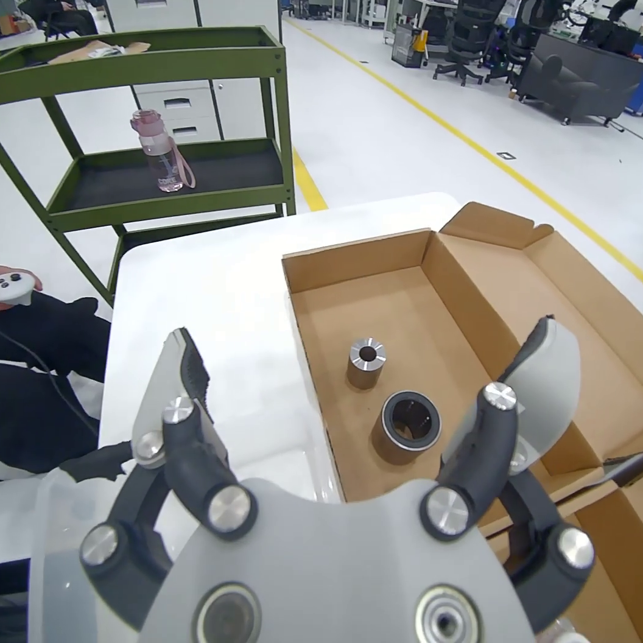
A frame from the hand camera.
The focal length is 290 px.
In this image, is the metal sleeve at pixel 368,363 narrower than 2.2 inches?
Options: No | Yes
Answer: Yes
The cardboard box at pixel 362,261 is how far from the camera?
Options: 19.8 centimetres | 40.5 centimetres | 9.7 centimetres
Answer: 40.5 centimetres
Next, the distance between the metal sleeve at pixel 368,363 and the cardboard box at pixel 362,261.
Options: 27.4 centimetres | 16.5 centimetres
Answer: 16.5 centimetres
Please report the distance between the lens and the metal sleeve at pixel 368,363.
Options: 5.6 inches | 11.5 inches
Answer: 11.5 inches
